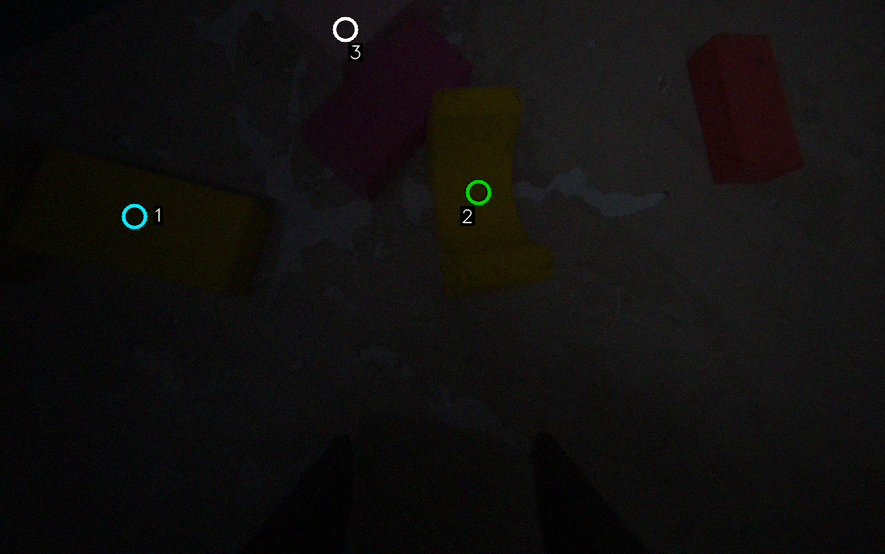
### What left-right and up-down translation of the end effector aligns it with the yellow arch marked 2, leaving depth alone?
Move the gripper 15 millimetres to the right and 62 millimetres up.

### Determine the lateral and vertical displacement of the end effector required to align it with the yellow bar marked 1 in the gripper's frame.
The move is 87 millimetres to the left and 62 millimetres up.

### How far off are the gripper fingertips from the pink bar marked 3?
I estimate 136 millimetres.

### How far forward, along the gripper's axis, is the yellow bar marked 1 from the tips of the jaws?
26 millimetres ahead.

